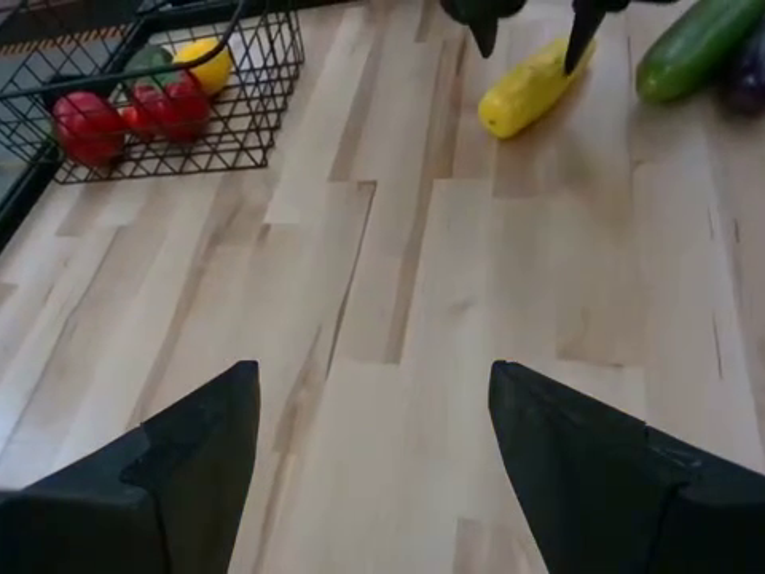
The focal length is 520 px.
Prompt: Robot self-check: advance 50 cm in gripper direction; still short of the dull green cucumber at (684, 61)?
Response: No

Prompt: What move in the plane normal to the approach direction makes the tool tip face the dull green cucumber at (684, 61) head-on?
Response: 22.8 cm to the right and 8.4 cm up in the gripper's own frame.

